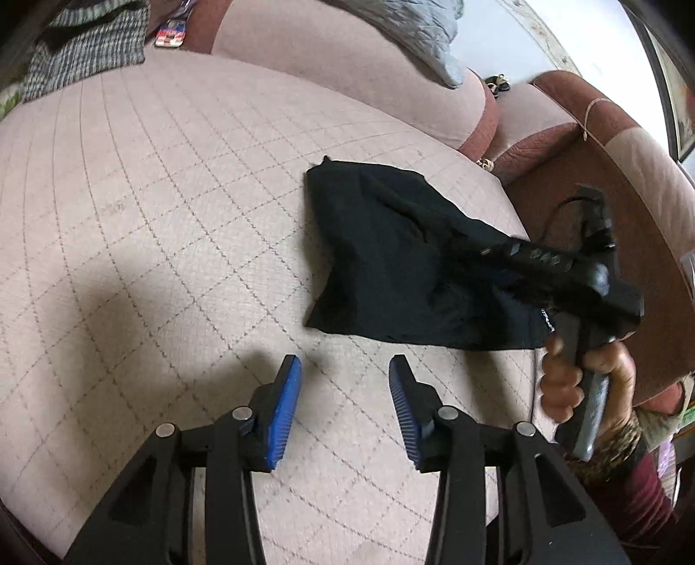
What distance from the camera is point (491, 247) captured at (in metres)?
0.190

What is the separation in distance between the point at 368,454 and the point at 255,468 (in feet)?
0.341

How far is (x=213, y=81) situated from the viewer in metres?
0.251

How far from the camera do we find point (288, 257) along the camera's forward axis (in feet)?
0.611

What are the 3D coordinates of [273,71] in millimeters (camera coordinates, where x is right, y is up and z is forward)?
(-132, 401, 351)

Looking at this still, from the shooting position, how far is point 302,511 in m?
0.108

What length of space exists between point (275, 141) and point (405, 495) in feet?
1.096

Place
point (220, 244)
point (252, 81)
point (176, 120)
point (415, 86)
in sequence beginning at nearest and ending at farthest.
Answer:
point (220, 244)
point (176, 120)
point (252, 81)
point (415, 86)

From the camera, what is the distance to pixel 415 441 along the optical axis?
7.1 centimetres

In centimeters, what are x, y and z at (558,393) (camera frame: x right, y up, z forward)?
(17.1, -8.2, 15.1)

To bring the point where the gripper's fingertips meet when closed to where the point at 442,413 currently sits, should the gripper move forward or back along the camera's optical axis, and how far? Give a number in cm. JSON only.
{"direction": "back", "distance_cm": 5.6}

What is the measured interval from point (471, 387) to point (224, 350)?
8.10 inches

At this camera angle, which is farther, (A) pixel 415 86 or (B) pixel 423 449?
(A) pixel 415 86

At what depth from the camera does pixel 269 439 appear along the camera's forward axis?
0.220 feet

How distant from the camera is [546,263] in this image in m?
0.146

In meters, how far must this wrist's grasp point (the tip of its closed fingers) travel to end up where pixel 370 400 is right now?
0.051

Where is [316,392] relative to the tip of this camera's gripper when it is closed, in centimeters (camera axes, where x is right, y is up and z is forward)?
(-1.7, -2.5, 1.8)

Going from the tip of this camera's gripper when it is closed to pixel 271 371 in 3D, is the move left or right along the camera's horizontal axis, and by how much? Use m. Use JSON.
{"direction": "left", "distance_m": 0.042}

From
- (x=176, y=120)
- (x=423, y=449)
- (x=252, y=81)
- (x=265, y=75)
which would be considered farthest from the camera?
(x=265, y=75)

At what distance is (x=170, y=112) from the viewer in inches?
7.50

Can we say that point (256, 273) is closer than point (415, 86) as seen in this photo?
Yes

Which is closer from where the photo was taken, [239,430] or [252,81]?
[239,430]

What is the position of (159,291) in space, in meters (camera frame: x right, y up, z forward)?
(-0.109, 0.000, 0.128)

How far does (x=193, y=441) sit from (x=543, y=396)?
24.1 centimetres

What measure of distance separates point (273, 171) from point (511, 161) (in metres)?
0.721

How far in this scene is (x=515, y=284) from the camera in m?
0.209

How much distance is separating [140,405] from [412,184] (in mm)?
310
